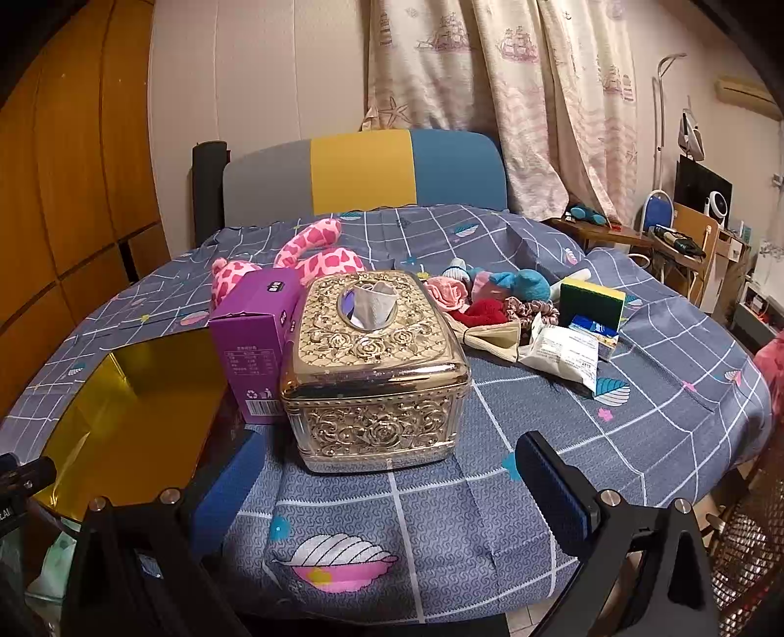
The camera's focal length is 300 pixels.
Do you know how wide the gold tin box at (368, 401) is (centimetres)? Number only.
11.3
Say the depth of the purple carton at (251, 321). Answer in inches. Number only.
8.2
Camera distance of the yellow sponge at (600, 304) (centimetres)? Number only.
34.4
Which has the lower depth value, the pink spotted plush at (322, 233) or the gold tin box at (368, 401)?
gold tin box
